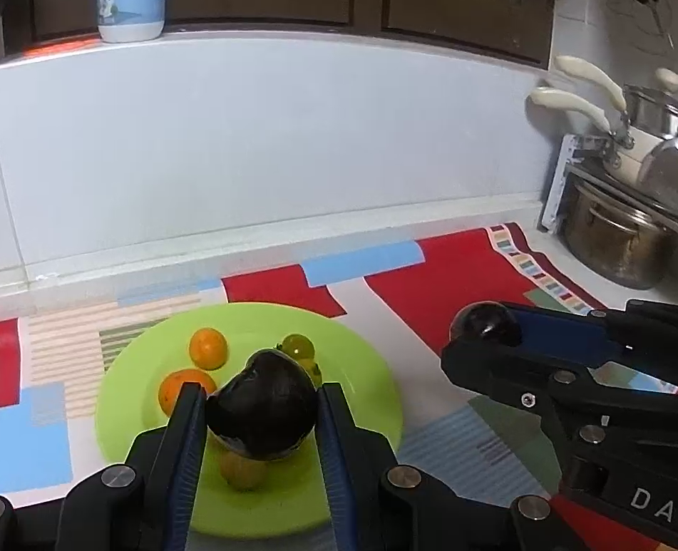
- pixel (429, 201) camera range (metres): 0.55
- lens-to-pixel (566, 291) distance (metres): 0.52
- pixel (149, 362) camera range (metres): 0.31
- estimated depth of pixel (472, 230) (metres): 0.58
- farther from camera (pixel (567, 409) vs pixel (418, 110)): pixel (418, 110)
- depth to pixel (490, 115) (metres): 0.52
